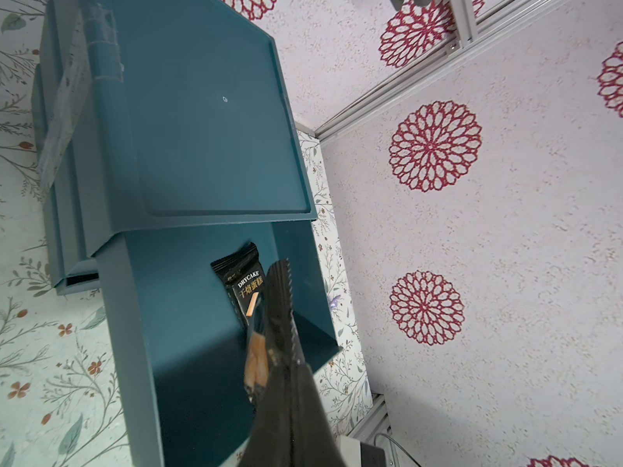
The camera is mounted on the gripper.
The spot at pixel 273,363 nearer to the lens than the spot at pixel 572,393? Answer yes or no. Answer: Yes.
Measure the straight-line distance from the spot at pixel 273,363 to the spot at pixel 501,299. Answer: Approximately 25.6 inches.
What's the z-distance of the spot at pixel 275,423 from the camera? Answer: Approximately 2.6 inches.
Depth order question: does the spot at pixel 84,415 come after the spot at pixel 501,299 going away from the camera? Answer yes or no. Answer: No.
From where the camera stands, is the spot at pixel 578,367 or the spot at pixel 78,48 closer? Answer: The spot at pixel 78,48.
